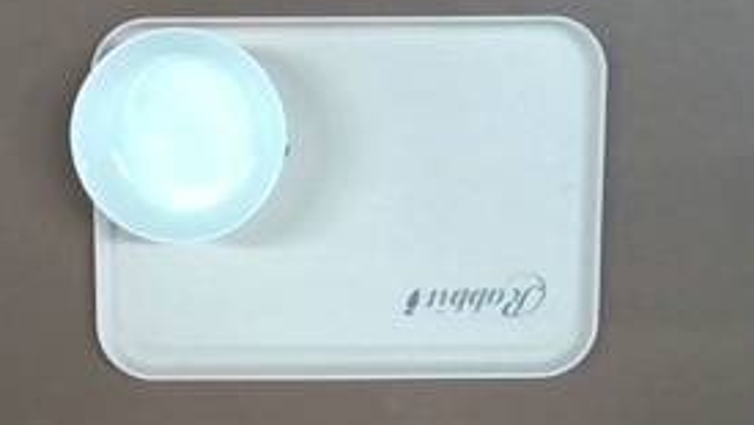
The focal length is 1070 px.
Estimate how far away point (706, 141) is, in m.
0.643
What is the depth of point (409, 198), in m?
0.647
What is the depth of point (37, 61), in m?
0.639
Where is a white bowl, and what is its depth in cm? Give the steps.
Position in the image: (176, 122)
Endpoints: (72, 135), (286, 135)
Size in the image = 286 − 72 = 214 px
Real size ≈ 12.1 cm
Distance from the camera = focal length × real size / size in the image = 1070 × 12.1 / 214 = 60.5 cm
